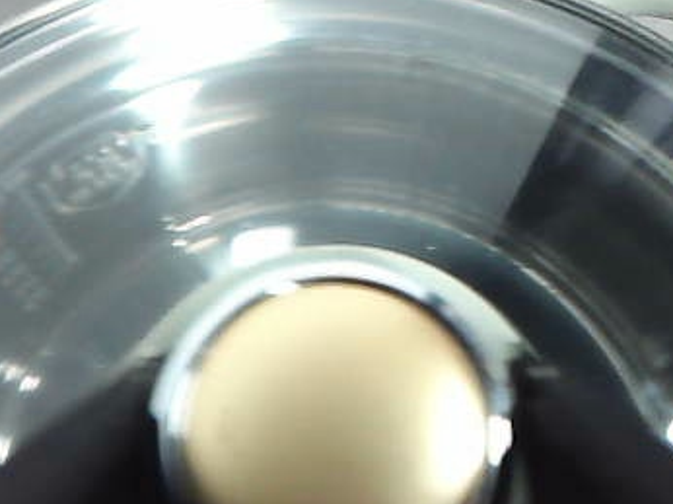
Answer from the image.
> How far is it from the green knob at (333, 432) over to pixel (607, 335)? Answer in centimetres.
~13.3 cm
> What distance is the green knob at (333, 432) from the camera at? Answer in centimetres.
It's about 10.9 cm away.
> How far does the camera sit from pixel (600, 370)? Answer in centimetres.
22.6 cm, roughly.
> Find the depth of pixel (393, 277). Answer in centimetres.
Estimated at 11.7 cm.
